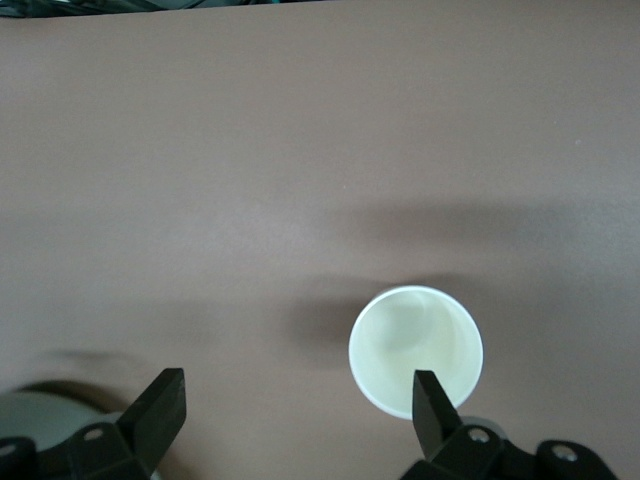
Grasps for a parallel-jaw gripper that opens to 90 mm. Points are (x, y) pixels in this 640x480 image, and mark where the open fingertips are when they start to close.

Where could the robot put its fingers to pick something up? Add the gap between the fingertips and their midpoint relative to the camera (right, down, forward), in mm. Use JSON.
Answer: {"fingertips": [[345, 366], [477, 317]], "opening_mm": 90, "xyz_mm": [56, 63, 249]}

